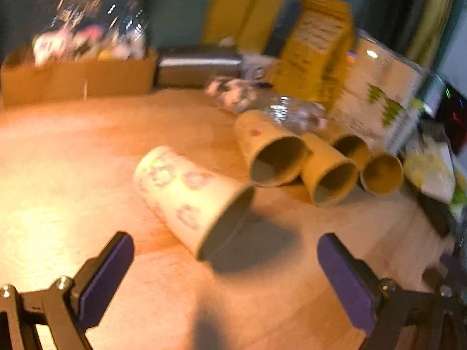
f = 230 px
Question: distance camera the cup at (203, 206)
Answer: Roughly 14.6 centimeters.

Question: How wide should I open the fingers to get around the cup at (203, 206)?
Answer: Roughly 5.2 centimeters.

